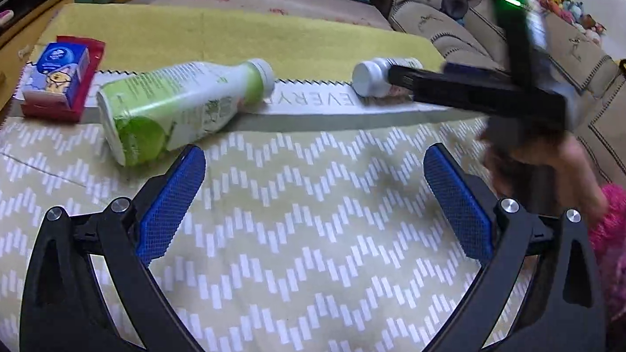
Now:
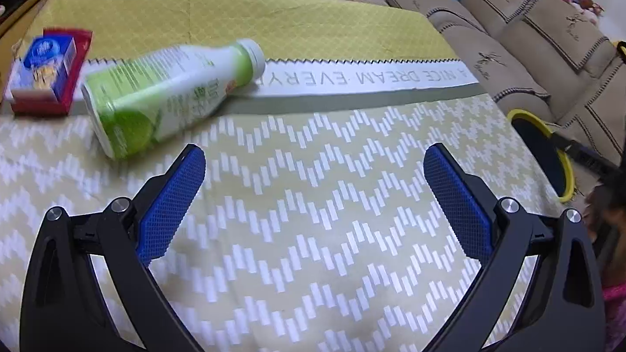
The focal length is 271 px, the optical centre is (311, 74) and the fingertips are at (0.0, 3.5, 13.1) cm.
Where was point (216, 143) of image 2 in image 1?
[226, 156]
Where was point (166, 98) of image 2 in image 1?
[180, 110]
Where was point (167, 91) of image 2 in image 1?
[181, 103]
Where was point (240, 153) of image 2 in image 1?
[249, 167]
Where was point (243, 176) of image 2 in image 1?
[251, 189]
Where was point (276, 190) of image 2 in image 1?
[283, 204]
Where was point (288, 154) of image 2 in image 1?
[296, 169]
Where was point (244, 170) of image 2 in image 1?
[252, 184]
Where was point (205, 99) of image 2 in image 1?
[217, 113]
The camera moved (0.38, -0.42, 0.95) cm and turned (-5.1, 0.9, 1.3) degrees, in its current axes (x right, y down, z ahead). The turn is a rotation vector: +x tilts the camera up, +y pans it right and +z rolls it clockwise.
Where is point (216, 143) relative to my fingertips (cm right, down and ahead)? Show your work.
Match in image 1: (226, 156)
Lens distortion: too large to triangulate
Estimated depth ~ 19.1 cm
Right of the camera ~ -7.2 cm
Down from the camera ~ 5.2 cm
Offset = (right, down, depth) - fingertips = (-7.2, 5.2, 19.1) - (0.0, 3.5, 13.1) = (-7.2, 1.7, 6.0) cm
Between the fingers? no
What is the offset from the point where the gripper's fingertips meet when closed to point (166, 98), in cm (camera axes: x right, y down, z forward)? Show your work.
Match in image 1: (180, 110)
Lens distortion: too large to triangulate
Estimated depth ~ 15.4 cm
Right of the camera ~ -9.2 cm
Down from the camera ~ 1.5 cm
Offset = (right, down, depth) - fingertips = (-9.2, 1.5, 15.4) - (0.0, 3.5, 13.1) = (-9.2, -2.0, 2.3) cm
Between the fingers? no
